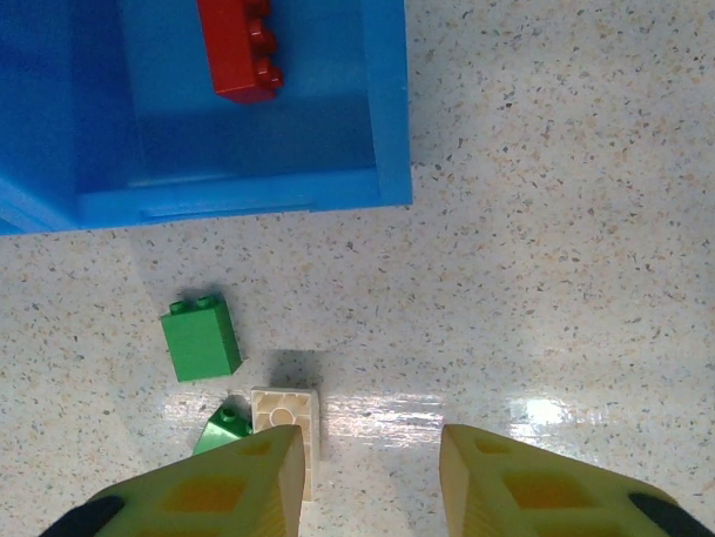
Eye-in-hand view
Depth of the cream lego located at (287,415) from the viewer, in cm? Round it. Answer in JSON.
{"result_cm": 24}
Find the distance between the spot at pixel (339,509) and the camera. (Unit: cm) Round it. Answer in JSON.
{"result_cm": 27}
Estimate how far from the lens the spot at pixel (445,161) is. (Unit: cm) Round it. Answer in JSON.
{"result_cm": 23}
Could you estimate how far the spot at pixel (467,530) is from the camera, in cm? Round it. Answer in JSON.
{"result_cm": 7}
